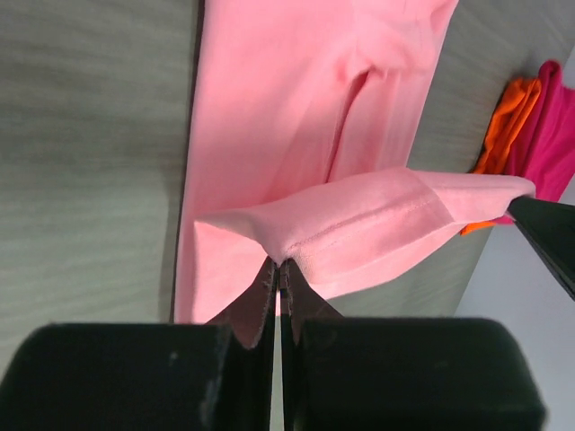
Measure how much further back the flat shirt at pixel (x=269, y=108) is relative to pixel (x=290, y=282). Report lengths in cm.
About 9.9 centimeters further away.
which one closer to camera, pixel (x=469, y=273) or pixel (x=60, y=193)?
It looks like pixel (x=60, y=193) is nearer.
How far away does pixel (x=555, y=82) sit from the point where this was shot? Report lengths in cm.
I'd say 42.2 centimeters.
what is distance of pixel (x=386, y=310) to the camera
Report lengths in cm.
Approximately 46.3 centimeters.
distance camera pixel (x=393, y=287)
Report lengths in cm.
44.7 centimeters from the camera.
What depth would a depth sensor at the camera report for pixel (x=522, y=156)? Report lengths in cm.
I'd estimate 43.5 centimeters.
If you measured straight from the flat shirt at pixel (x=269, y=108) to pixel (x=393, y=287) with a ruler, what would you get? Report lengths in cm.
About 32.0 centimeters, straight-line.
